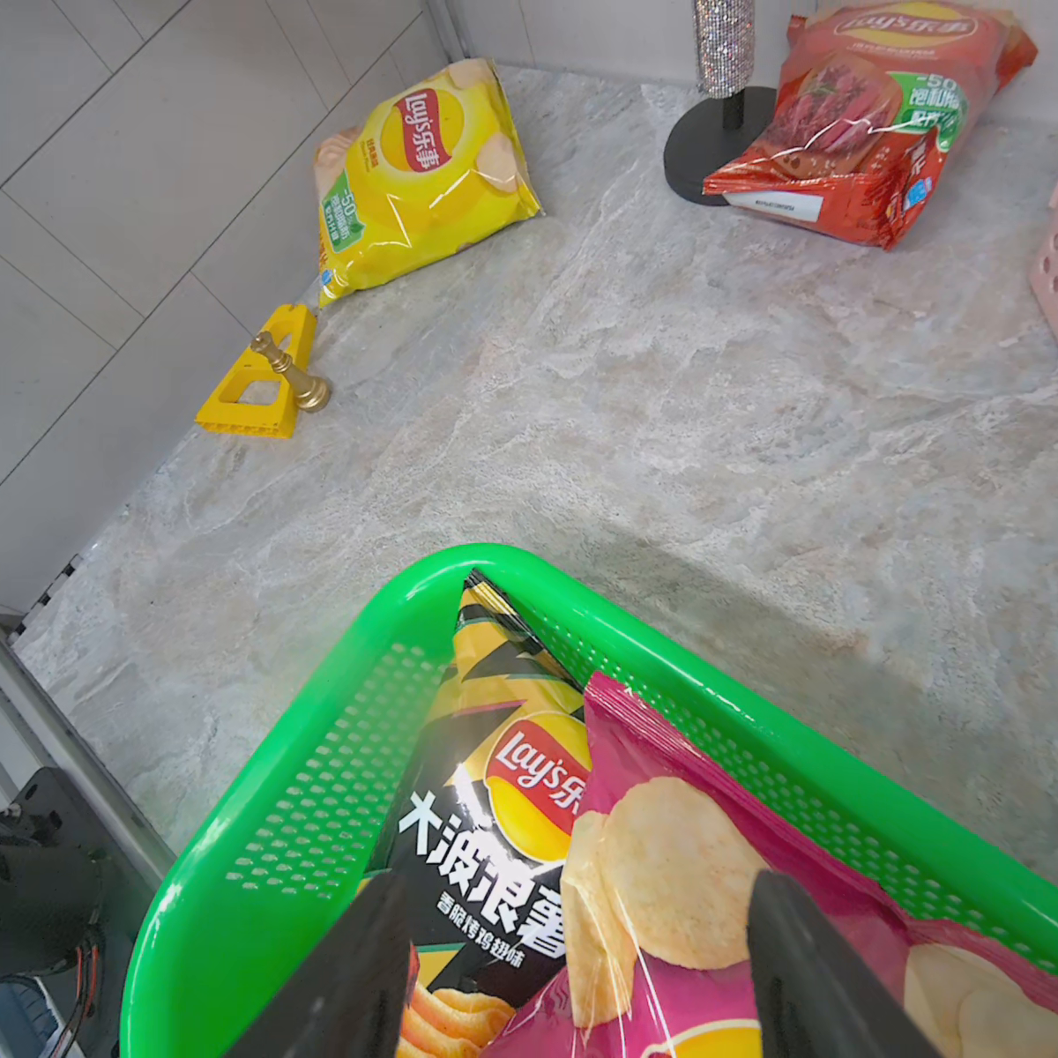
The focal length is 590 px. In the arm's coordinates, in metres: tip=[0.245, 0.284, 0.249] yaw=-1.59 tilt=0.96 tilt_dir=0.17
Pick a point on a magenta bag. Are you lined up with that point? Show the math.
Magenta bag: pixel (689, 1011)
Spot straight below the gripper: (671, 893)
Error right in the picture ~ 0.004 m
Error up in the picture ~ -0.027 m
Picture right, in the arm's axes = (cos(yaw), sin(yaw)) = (cos(-1.59), sin(-1.59)) = (-0.019, -1.000)
Picture up, in the arm's axes = (-sin(yaw), cos(yaw)) = (1.000, -0.019)
Move = error right * picture right + error up * picture up = 0.004 * (-0.019, -1.000) + (-0.027) * (1.000, -0.019) = (-0.027, -0.003) m
New position = tip + move = (0.245, 0.284) + (-0.027, -0.003) = (0.218, 0.281) m
Distance to move = sqrt((-0.027)**2 + (-0.003)**2) = 0.027 m
Lined up (within 0.02 m)? 0.027 >= 0.02, so no
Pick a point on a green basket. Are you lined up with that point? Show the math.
Green basket: pixel (260, 887)
Spot straight below the gripper: (671, 893)
Error right in the picture ~ -0.213 m
Error up in the picture ~ 0.001 m
Picture right, in the arm's axes = (cos(yaw), sin(yaw)) = (cos(-1.59), sin(-1.59)) = (-0.019, -1.000)
Picture up, in the arm's axes = (-sin(yaw), cos(yaw)) = (1.000, -0.019)
Move = error right * picture right + error up * picture up = -0.213 * (-0.019, -1.000) + 0.001 * (1.000, -0.019) = (0.005, 0.213) m
New position = tip + move = (0.245, 0.284) + (0.005, 0.213) = (0.250, 0.497) m
Distance to move = sqrt(0.005**2 + 0.213**2) = 0.213 m
Lined up (within 0.02 m)? 0.213 >= 0.02, so no
